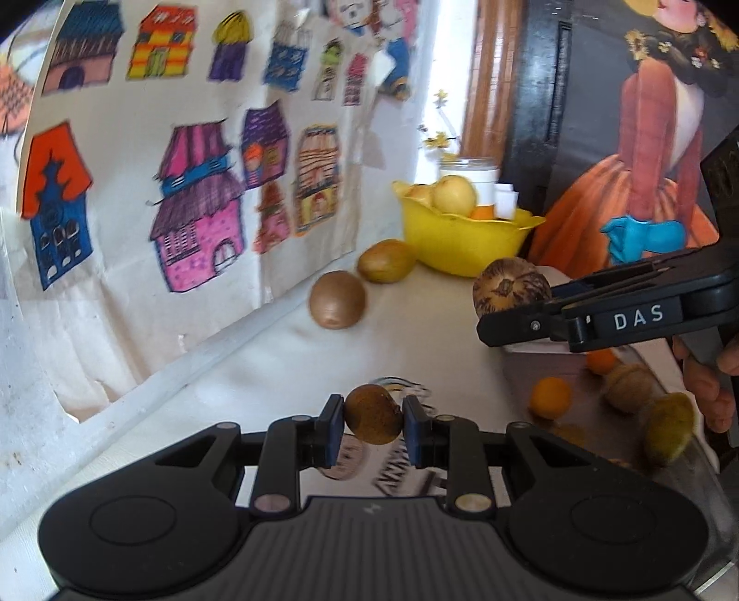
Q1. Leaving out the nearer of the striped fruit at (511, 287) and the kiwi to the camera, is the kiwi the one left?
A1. Yes

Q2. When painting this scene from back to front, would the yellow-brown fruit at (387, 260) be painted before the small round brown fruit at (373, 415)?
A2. Yes

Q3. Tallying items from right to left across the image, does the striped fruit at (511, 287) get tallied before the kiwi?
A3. Yes

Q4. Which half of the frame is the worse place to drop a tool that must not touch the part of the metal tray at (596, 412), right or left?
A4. Right

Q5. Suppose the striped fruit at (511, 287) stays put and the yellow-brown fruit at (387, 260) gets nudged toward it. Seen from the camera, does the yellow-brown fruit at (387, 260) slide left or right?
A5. Right

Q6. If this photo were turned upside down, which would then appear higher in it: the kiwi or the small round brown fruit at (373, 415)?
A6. The small round brown fruit

